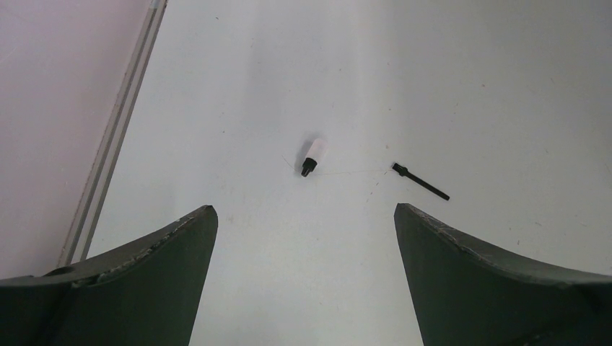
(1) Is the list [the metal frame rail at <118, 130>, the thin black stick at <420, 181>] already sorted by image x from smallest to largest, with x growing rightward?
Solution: yes
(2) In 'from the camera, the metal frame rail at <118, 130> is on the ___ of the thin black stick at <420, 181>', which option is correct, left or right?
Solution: left
